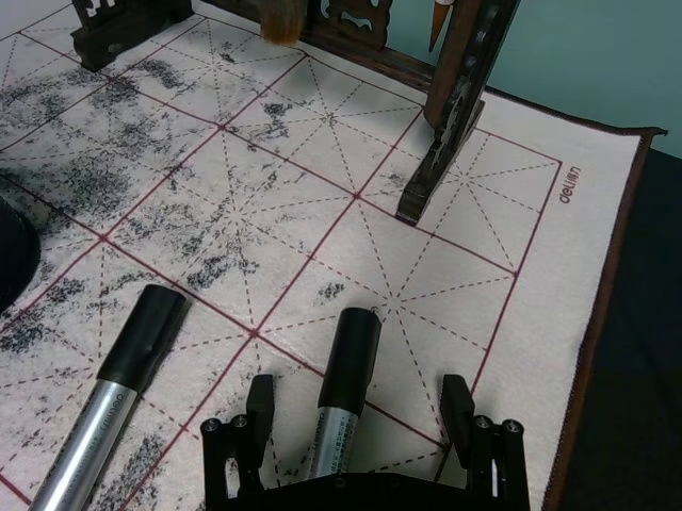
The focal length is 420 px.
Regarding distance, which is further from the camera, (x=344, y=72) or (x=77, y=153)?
(x=344, y=72)

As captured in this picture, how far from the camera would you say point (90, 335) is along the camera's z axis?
0.191 metres

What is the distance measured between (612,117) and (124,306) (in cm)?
32.2

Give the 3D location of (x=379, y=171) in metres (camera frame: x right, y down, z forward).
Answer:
(0.023, -0.051, 0.254)

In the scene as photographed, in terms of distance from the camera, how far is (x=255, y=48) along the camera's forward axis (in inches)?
12.26

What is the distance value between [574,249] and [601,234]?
2.2cm

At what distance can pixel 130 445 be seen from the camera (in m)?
0.168

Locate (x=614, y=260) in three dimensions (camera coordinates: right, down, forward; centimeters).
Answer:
(14.7, 0.2, 22.5)

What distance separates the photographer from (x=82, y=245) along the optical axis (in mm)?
215

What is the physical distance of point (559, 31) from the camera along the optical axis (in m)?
0.264

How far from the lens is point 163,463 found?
16.5 cm

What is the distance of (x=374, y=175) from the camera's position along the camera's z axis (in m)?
0.252

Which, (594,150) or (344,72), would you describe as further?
(344,72)

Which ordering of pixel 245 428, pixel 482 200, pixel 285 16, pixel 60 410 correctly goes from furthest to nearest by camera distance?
1. pixel 482 200
2. pixel 285 16
3. pixel 60 410
4. pixel 245 428

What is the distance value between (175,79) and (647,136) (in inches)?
12.48

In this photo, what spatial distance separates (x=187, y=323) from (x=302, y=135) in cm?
13.7

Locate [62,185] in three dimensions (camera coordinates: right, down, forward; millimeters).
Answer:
(-158, -40, 235)

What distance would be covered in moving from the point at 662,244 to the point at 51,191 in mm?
346

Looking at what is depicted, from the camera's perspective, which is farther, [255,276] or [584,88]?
[584,88]

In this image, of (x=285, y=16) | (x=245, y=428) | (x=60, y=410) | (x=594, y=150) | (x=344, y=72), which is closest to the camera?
(x=245, y=428)

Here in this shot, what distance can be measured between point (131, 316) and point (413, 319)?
12.9 cm

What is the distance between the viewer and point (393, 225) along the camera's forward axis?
23.3 cm

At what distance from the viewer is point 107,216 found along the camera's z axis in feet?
0.739
